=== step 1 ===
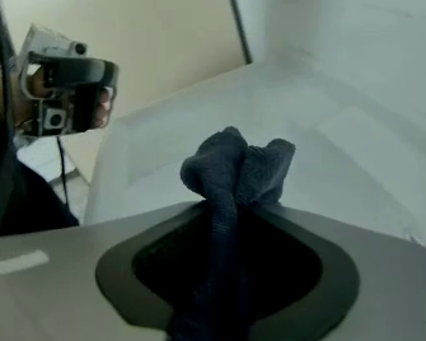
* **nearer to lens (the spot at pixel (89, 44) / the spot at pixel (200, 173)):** the spot at pixel (200, 173)
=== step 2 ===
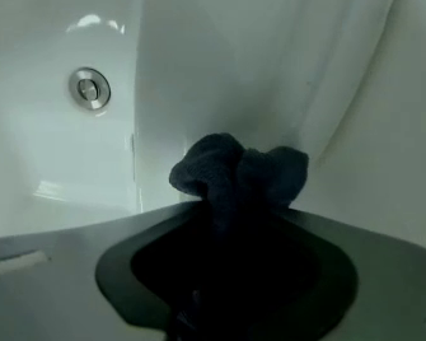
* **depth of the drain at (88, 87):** 22.0cm
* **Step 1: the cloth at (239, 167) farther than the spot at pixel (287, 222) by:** 2.6cm
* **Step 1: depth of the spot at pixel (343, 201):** 22.4cm
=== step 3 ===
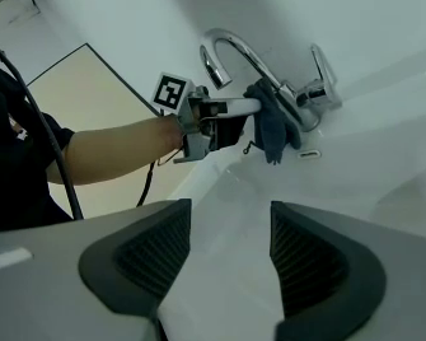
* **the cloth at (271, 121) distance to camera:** 30.1cm
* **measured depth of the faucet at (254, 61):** 29.2cm
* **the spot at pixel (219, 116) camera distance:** 30.7cm
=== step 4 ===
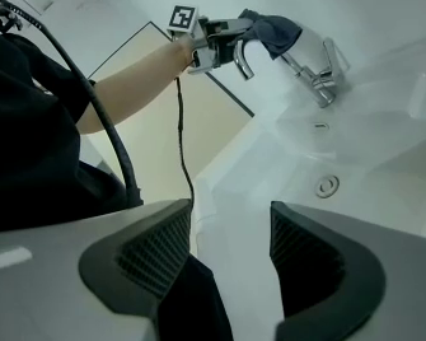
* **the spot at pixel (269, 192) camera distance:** 61.2cm
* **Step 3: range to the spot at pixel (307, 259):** 7.4cm
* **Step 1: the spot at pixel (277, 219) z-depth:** 8.5cm
